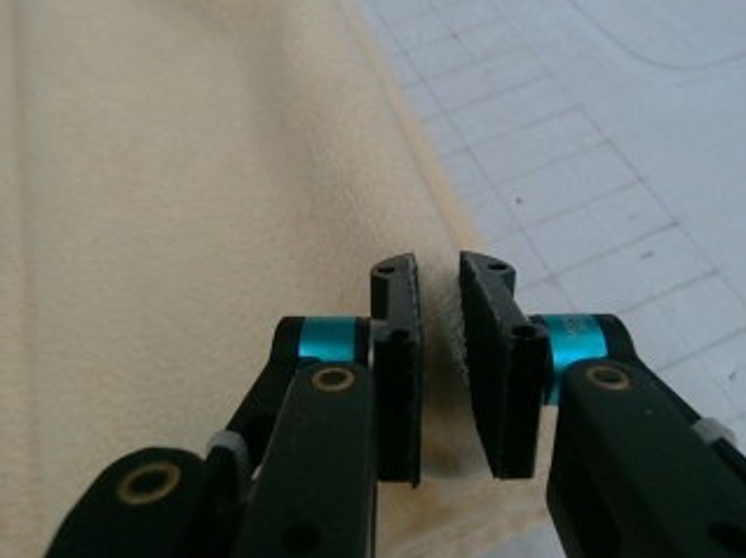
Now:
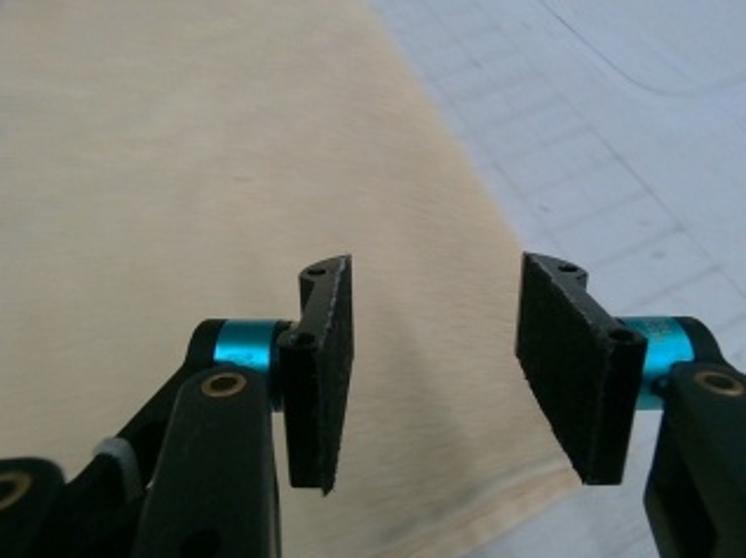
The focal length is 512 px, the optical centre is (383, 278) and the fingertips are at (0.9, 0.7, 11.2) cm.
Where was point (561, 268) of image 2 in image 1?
[491, 266]
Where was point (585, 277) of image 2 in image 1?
[513, 275]
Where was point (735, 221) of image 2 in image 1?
[741, 216]
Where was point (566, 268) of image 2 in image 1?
[495, 266]
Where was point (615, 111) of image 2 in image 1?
[610, 88]
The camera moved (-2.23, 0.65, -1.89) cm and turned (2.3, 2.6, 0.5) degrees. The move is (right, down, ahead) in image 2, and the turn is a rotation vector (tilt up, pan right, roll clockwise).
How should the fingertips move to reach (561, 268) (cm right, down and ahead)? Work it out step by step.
Same point in image 1: (491, 266)
Lens distortion: small
Corrected for the turn = (491, 266) rotated by (-2.3, -2.6, -0.5) degrees = (467, 286)
Parallax in x = 467 - 561 = -94 px
Pixels from centre = 467 - 383 = 84 px
Depth = (focal length * move right - pixels from centre * move ahead) / parallax = (512 * (-2.23) - 84 * (-1.89)) / (-94) = (-1141.76 - (-158.76)) / (-94) = -983 / (-94) = 10.5 cm
Right of the camera = (x - centre x) * depth / focal length = (561 - 383) * 10.5 / 512 = 3.7 cm
Down from the camera = (y - centre y) * depth / focal length = (268 - 278) * 10.5 / 512 = -0.2 cm
From the fingertips = (right, down, depth) - fingertips = (3.7, -0.2, 10.5) - (0.9, 0.7, 11.2) = (2.8, -0.9, -0.7) cm
Would closing now pinch that exact spot? maybe
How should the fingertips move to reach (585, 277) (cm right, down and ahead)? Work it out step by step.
Same point in image 1: (513, 275)
Lens distortion: small
Corrected for the turn = (513, 275) rotated by (-2.3, -2.6, -0.5) degrees = (489, 294)
Parallax in x = 489 - 585 = -96 px
Pixels from centre = 489 - 383 = 106 px
Depth = (focal length * move right - pixels from centre * move ahead) / parallax = (512 * (-2.23) - 106 * (-1.89)) / (-96) = (-1141.76 - (-200.34)) / (-96) = -941.42 / (-96) = 9.8 cm
Right of the camera = (x - centre x) * depth / focal length = (585 - 383) * 9.8 / 512 = 3.9 cm
Down from the camera = (y - centre y) * depth / focal length = (277 - 278) * 9.8 / 512 = 0.0 cm
From the fingertips = (right, down, depth) - fingertips = (3.9, 0.0, 9.8) - (0.9, 0.7, 11.2) = (3.0, -0.7, -1.4) cm
Would closing now pinch that exact spot? maybe
